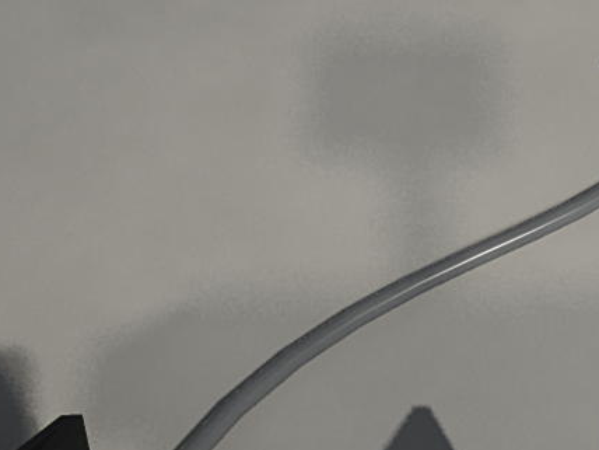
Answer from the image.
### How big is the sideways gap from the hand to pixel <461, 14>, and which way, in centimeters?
Roughly 4.5 cm to the right.

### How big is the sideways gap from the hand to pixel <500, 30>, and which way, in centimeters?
Roughly 5.9 cm to the right.

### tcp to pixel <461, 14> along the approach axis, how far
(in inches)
About 5.7 in.

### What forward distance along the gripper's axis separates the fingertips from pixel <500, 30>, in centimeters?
13.8 cm.

